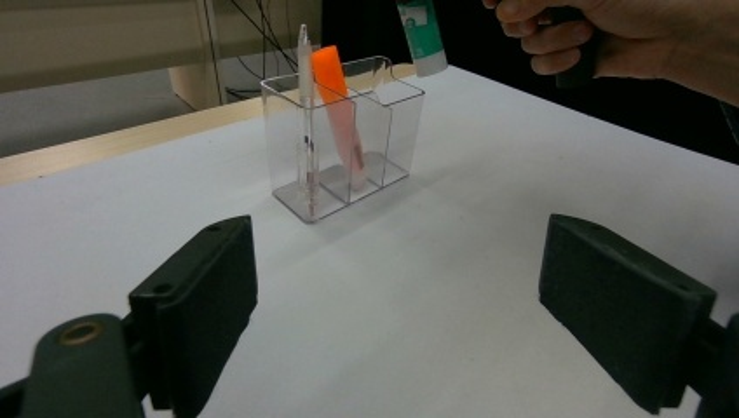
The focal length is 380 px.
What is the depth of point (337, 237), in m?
0.301
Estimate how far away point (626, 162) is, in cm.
44.0
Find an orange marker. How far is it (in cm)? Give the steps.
Position in the image: (325, 58)
Endpoints: (322, 49), (360, 189)
Size in the image = √((360 - 322)² + (189 - 49)²) = 145 px
Physical size ≈ 11.6 cm
Depth = focal length × physical size / size in the image = 380 × 11.6 / 145 = 30.4 cm
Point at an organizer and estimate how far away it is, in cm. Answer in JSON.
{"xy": [375, 112], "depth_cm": 29.1}
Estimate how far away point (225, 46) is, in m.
1.670
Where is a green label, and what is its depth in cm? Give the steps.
Position in the image: (419, 33)
Endpoints: (405, 32), (437, 23)
Size in the image = √((437 - 405)² + (32 - 23)²) = 33 px
Physical size ≈ 2.4 cm
Depth = focal length × physical size / size in the image = 380 × 2.4 / 33 = 27.6 cm
